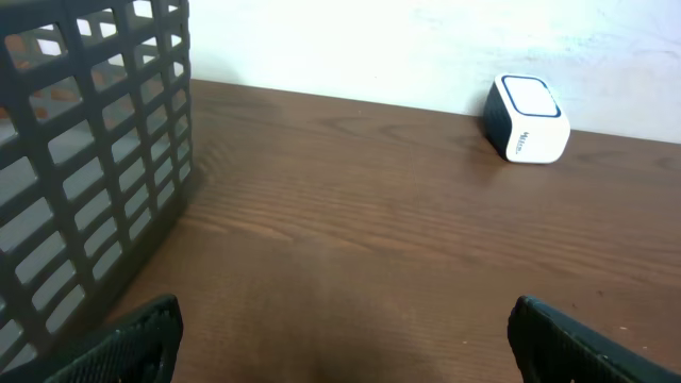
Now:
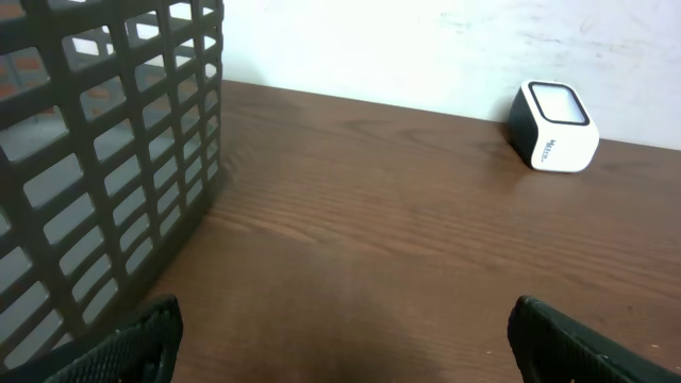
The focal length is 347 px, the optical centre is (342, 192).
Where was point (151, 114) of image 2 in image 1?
[113, 115]
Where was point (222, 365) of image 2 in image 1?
[198, 368]
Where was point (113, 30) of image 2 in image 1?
[63, 28]
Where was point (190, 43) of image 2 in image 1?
[153, 41]
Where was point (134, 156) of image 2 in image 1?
[96, 159]
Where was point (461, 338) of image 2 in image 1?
[438, 330]
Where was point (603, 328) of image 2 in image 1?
[575, 313]
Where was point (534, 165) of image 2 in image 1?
[509, 157]
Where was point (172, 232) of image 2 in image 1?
[143, 236]
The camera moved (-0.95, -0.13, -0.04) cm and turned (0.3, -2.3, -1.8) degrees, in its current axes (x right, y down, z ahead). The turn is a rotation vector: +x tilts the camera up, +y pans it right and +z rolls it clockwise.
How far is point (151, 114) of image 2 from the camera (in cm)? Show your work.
Match in image 1: (113, 115)
Lens distortion: small
With the camera's turn undone = (113, 115) rotated by (-0.3, 2.3, 1.8) degrees = (135, 112)
Shift in x = 135 - 151 = -16 px
Pixels from centre = 135 - 342 = -207 px
Depth = (focal length * move right - pixels from centre * move ahead) / shift = (347 * (-0.95) - (-207) * (-0.04)) / (-16) = (-329.65 - 8.28) / (-16) = -337.93 / (-16) = 21.1 cm
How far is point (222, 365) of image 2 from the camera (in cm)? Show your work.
Match in image 1: (198, 368)
Lens distortion: small
With the camera's turn undone = (198, 368) rotated by (-0.3, 2.3, 1.8) degrees = (208, 363)
Shift in x = 208 - 222 = -14 px
Pixels from centre = 208 - 342 = -134 px
Depth = (focal length * move right - pixels from centre * move ahead) / shift = (347 * (-0.95) - (-134) * (-0.04)) / (-14) = (-329.65 - 5.36) / (-14) = -335.01 / (-14) = 23.9 cm
